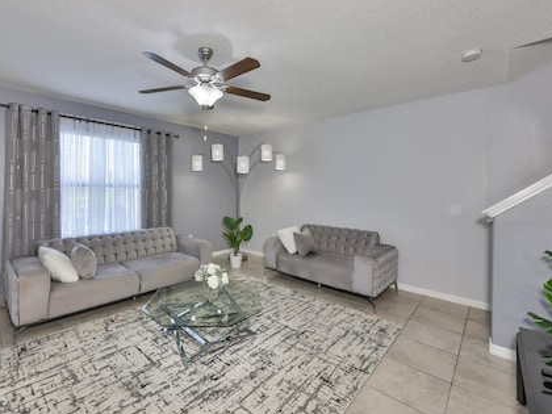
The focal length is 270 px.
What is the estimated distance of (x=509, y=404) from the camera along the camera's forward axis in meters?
2.15

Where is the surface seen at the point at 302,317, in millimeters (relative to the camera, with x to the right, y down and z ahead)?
(238, 1165, 3168)

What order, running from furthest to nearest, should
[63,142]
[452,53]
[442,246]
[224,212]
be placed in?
[224,212], [442,246], [63,142], [452,53]

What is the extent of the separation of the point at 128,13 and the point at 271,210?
4.30 meters

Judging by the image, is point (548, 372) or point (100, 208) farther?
point (100, 208)

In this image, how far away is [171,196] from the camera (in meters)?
4.58

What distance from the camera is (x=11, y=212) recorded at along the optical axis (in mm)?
2849

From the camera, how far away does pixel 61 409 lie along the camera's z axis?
1.68m

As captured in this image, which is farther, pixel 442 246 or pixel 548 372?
pixel 442 246

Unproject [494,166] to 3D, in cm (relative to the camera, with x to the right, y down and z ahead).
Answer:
(247, -52, 352)

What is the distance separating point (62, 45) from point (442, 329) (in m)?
4.46

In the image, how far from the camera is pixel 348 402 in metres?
2.03

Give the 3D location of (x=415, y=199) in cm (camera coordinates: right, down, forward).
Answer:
(185, -16, 407)

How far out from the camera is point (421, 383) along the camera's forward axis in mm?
2309

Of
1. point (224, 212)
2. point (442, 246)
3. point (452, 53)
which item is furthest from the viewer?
point (224, 212)

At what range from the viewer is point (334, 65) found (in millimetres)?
2658

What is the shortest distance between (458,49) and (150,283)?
4.00 metres

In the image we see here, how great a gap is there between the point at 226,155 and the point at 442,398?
15.6 ft

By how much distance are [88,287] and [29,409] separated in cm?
128

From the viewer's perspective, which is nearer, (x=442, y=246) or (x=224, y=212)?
(x=442, y=246)

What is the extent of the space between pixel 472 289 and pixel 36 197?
18.1ft

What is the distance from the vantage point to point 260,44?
7.07 ft

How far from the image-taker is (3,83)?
264 centimetres
